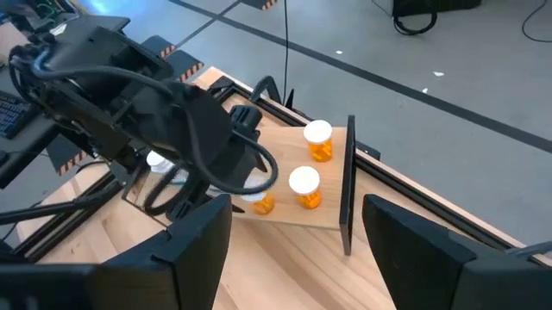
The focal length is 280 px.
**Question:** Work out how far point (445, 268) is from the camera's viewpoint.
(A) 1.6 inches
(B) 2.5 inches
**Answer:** B

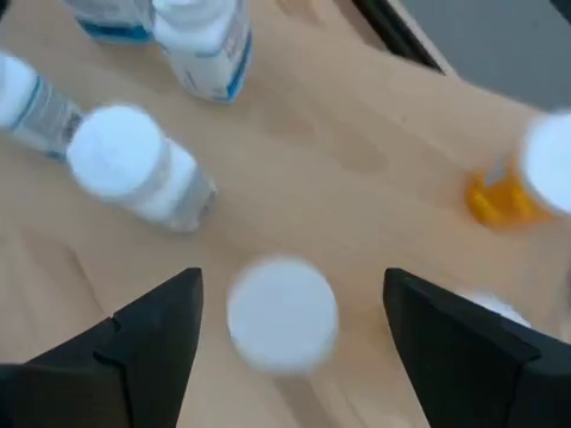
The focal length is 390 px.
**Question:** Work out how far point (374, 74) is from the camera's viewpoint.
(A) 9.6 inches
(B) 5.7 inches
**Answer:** A

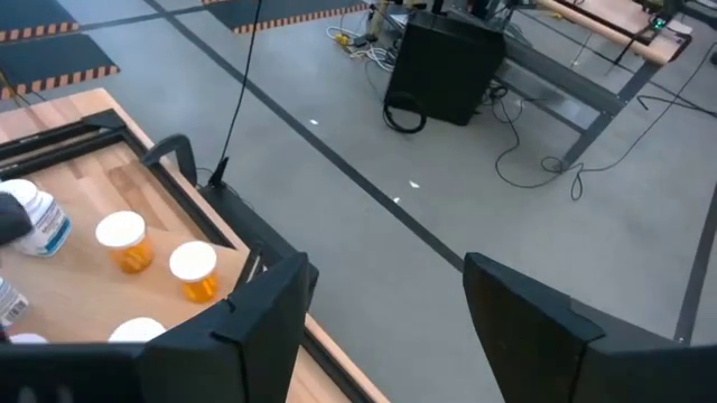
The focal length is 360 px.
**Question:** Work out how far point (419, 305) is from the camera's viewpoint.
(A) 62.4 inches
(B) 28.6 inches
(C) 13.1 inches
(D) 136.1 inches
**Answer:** A

